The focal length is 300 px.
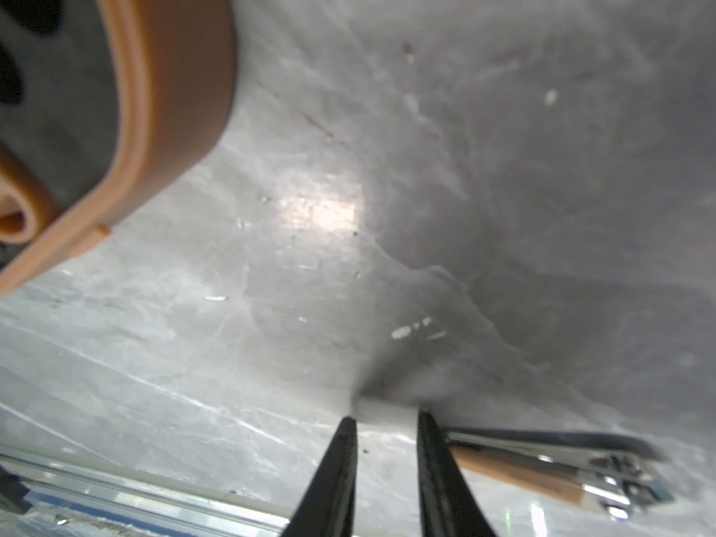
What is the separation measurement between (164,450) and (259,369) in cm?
9.9

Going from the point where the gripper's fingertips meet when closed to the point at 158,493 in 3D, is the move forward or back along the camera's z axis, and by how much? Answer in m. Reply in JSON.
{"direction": "forward", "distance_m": 0.089}

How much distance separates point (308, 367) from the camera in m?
0.086

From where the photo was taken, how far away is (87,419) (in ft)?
0.482

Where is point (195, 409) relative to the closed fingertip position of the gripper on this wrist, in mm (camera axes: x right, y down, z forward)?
(-66, 0, 22)

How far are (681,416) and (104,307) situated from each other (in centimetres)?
15.2

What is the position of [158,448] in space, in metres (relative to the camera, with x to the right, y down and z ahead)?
(-0.095, 0.080, 0.149)

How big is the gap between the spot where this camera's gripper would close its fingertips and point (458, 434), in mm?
27

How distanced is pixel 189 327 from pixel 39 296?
1.94 inches

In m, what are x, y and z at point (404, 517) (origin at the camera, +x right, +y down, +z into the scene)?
(0.019, 0.096, 0.124)

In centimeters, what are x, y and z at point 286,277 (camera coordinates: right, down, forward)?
(-1.6, 0.2, 7.0)

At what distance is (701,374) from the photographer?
0.061 meters

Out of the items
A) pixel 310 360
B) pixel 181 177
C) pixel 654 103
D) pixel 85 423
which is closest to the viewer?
pixel 654 103

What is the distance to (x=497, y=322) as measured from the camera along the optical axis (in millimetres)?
62

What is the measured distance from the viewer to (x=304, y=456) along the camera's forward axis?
0.115 m

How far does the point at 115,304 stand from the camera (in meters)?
0.091

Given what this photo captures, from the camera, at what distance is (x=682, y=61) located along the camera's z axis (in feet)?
0.126

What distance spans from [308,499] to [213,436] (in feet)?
0.251

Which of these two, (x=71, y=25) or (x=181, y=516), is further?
(x=181, y=516)

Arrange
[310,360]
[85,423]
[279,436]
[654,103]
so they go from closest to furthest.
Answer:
[654,103], [310,360], [279,436], [85,423]

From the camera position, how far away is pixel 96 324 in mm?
99

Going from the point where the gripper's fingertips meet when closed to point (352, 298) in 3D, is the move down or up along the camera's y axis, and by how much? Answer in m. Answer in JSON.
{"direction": "up", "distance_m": 0.043}

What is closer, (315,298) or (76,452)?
(315,298)

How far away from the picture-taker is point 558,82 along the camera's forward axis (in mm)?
42

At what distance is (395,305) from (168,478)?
0.181 metres

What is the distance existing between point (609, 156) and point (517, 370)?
0.043m

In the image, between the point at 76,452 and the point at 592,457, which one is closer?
the point at 592,457
